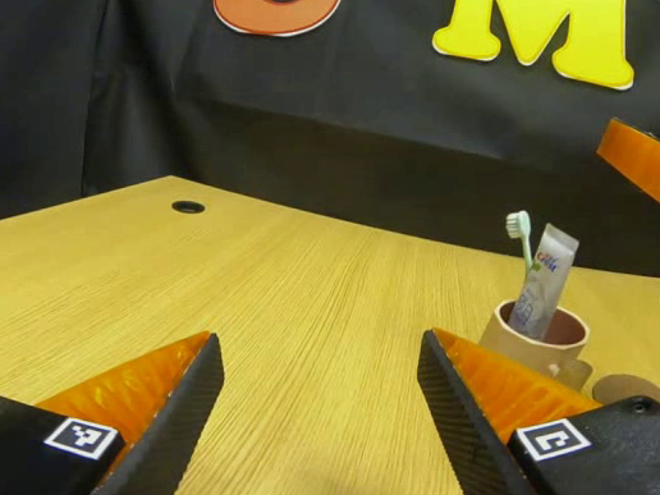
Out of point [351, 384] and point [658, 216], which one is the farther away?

Point [658, 216].

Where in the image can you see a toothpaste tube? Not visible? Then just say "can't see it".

[546, 280]

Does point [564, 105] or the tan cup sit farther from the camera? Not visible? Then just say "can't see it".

Point [564, 105].

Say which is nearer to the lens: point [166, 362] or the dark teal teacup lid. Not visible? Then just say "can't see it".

can't see it

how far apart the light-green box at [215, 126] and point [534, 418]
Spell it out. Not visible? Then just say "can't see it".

can't see it

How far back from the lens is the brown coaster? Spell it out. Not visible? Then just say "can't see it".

Twenty-nine centimetres.

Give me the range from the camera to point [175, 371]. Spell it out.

Twelve centimetres.

